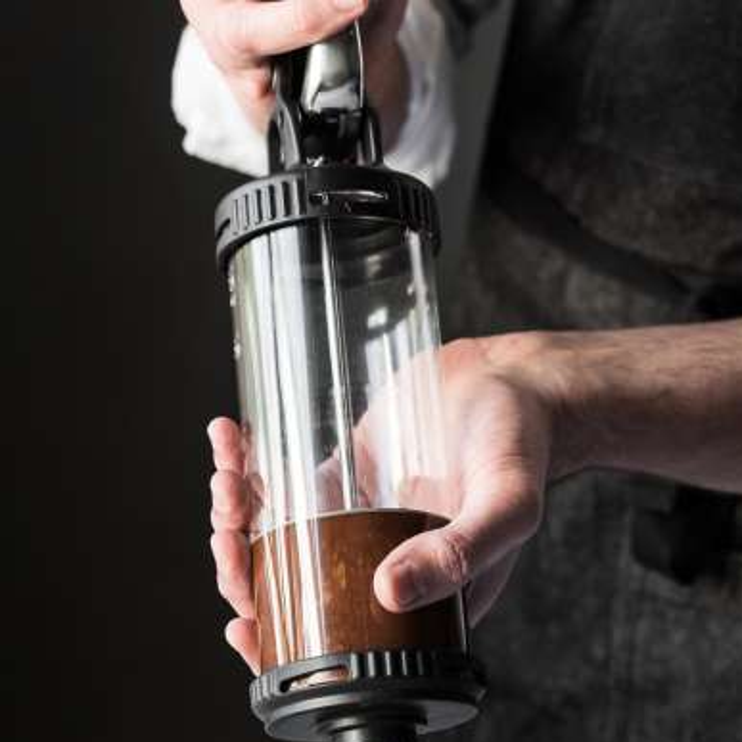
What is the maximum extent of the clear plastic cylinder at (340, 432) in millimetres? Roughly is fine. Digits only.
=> 134
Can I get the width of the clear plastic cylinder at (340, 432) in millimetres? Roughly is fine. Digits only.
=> 62
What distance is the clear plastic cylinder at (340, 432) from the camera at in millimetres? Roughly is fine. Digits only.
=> 872
